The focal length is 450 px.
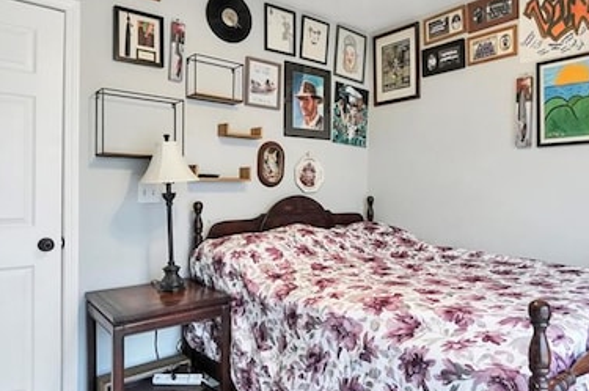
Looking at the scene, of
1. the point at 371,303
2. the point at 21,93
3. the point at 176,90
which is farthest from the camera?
the point at 176,90

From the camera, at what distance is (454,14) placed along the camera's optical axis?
308cm

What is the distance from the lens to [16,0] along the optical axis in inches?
94.8

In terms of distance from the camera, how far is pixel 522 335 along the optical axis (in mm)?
1338

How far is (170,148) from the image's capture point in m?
2.51

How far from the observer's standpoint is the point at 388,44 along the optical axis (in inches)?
143

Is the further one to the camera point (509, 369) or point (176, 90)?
point (176, 90)

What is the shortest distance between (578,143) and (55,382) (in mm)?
3150

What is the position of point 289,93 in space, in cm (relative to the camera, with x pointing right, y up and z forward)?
(-1, 75, 335)

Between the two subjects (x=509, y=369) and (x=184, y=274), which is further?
(x=184, y=274)

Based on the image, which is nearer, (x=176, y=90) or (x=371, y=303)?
(x=371, y=303)

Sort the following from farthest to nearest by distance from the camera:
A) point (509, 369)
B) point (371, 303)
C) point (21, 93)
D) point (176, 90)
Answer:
point (176, 90)
point (21, 93)
point (371, 303)
point (509, 369)

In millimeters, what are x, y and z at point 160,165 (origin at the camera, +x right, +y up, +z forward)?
(-676, 157, 2485)

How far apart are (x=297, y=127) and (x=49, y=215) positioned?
5.49 ft

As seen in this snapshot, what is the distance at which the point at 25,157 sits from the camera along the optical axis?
2443 mm

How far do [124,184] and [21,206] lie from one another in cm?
49

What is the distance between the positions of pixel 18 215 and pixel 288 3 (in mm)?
2147

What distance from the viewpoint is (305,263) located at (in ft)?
8.50

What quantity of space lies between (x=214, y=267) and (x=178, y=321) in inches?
18.2

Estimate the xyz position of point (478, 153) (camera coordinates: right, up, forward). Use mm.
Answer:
(1295, 299, 2980)

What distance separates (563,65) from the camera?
248 centimetres

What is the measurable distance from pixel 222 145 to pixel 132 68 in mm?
682

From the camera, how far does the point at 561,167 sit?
2.50 m
